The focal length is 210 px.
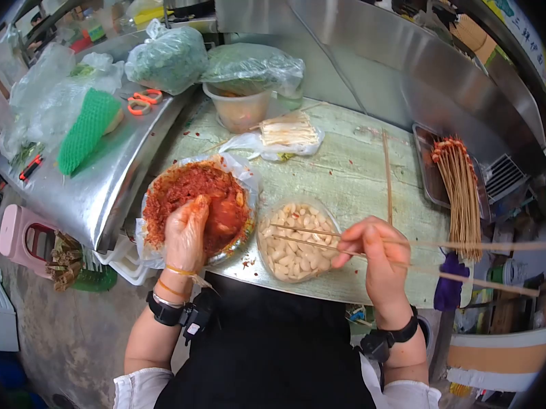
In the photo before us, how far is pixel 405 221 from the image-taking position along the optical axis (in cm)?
45.4

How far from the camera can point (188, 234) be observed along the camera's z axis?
10.60 inches

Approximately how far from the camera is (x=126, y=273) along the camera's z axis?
2.069ft

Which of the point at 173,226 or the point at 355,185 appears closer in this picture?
the point at 173,226

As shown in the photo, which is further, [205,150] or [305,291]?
[205,150]

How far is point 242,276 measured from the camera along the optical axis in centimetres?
38.7

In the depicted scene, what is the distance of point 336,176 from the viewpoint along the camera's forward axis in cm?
48.2

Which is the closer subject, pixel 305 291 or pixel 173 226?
pixel 173 226

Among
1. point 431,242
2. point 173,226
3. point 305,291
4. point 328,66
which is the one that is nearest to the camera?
point 173,226

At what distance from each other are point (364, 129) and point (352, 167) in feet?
0.512

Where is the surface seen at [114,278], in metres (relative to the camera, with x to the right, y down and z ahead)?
(-0.792, 0.377, 0.789)

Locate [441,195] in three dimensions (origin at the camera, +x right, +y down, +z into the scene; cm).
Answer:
(55.7, -2.9, 52.8)

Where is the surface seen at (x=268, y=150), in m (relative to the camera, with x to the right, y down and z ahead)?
(-0.010, -0.123, 0.468)

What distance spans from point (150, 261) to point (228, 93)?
0.426m

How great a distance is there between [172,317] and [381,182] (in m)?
0.537

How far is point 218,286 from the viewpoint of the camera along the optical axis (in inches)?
25.82

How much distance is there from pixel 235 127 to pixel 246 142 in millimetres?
51

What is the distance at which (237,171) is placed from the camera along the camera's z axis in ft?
1.204

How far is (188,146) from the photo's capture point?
0.492 metres

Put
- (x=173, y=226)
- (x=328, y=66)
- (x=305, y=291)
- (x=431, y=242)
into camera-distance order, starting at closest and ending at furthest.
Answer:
(x=173, y=226)
(x=305, y=291)
(x=431, y=242)
(x=328, y=66)

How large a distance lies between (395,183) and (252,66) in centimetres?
44.9

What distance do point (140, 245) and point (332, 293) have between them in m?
0.383

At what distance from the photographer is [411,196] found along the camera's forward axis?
0.483 metres
